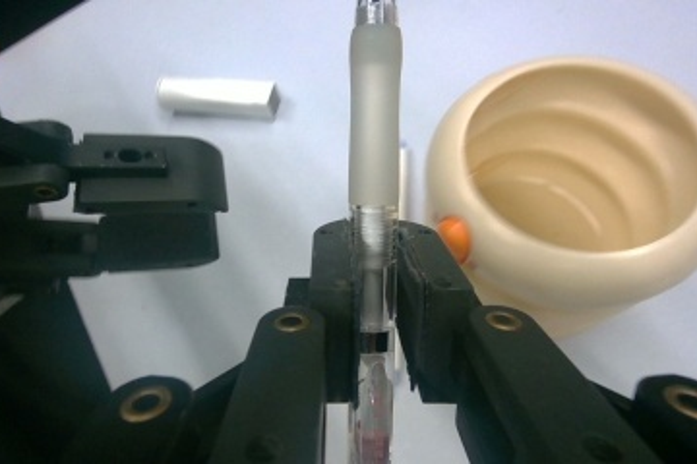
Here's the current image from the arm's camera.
### Determine the physical width of the short white cap.
2.7 cm.

### What is the maximum extent of the short white cap?
9.0 cm.

### Find the depth of the short white cap.
29.5 cm.

